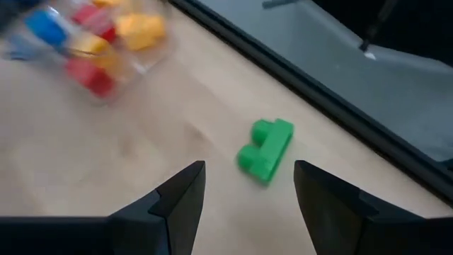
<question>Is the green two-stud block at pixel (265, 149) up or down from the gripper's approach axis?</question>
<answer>down</answer>
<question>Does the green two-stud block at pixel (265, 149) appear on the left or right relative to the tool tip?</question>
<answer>right</answer>
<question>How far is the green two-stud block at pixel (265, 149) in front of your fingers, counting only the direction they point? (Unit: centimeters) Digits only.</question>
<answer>10.8</answer>
